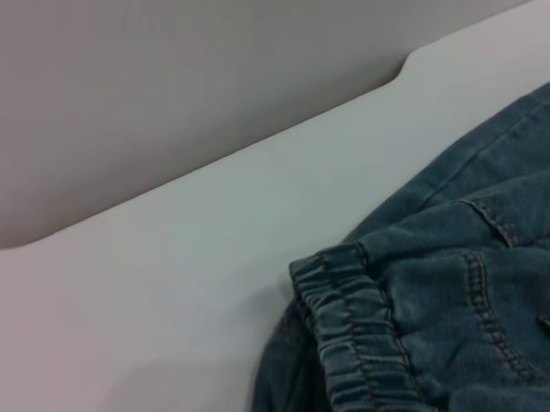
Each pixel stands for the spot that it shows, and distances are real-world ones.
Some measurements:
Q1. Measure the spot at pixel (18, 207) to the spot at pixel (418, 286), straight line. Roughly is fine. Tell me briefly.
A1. That's roughly 25 cm.

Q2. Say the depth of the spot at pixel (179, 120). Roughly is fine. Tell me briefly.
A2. It's 36 cm away.

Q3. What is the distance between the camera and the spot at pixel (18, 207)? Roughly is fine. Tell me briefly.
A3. Maybe 33 cm.

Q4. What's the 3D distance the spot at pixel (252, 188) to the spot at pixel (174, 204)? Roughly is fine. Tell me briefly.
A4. Around 5 cm, point to point.

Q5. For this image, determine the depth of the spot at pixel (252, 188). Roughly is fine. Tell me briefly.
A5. 36 cm from the camera.

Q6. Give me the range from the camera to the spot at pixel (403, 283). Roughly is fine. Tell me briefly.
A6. 27 cm from the camera.

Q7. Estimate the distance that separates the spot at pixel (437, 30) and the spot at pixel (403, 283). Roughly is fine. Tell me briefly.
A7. 30 cm or so.

